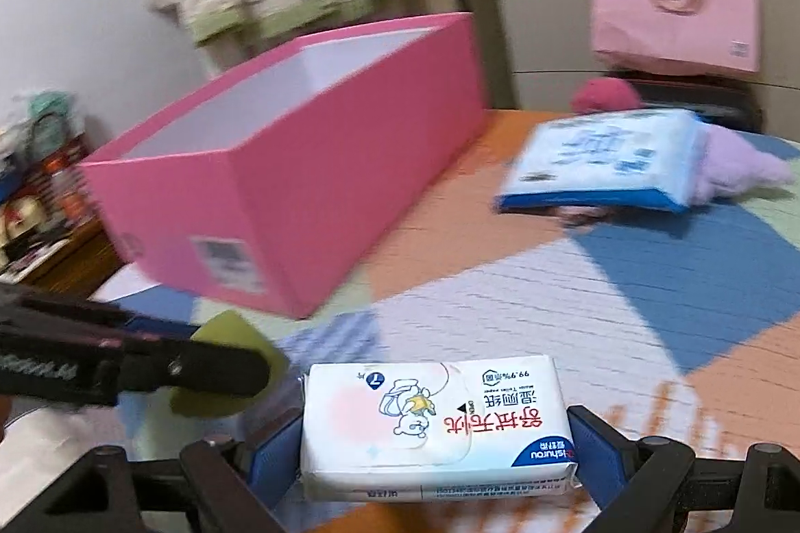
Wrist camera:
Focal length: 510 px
What depth would a depth sensor at the camera report for the lilac plush at (x=737, y=160)? Reply in plain English.
0.269 metres, roughly.

How big is the white wet-wipe pack at (x=435, y=427) along its longest side? Reply in plain English.
I'd say 0.071 metres.

